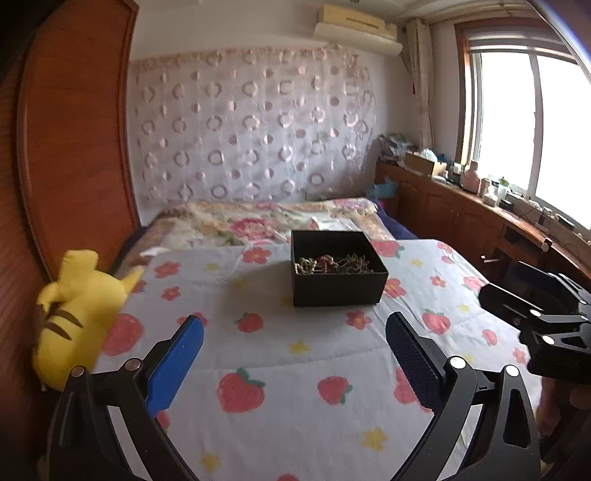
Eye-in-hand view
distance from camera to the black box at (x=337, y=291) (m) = 0.30
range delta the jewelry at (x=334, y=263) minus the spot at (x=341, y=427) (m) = 0.18
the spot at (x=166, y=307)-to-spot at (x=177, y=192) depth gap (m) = 1.62
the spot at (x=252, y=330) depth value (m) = 0.27
